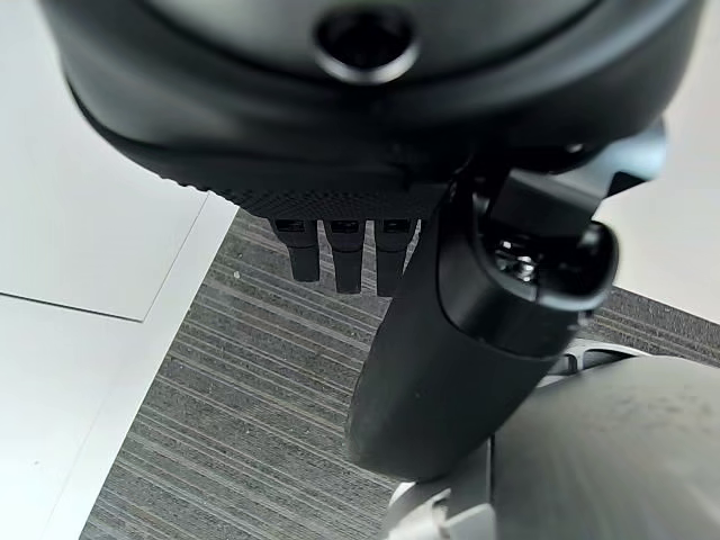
> Need to know the nearer one: the spot at pixel (478, 234) or the spot at pixel (473, 495).
The spot at pixel (478, 234).
> Please compare the spot at pixel (25, 509) and the spot at pixel (29, 317) and say which is nearer to the camera.
The spot at pixel (29, 317).
> Tell me how far into the scene the spot at pixel (323, 363) sits, measured from the camera. In m, please.
0.580 m.
> Can you measure the spot at pixel (29, 317) to the spot at pixel (478, 234) (m)?
0.521 m.
> What depth does the camera see the spot at pixel (599, 378) at (m)?
0.103 m.
> What's the range from the camera to the spot at pixel (137, 368) (m)?
0.566 m.
> The spot at pixel (473, 495) from the spot at pixel (25, 509), distance (m)?
0.672 m.
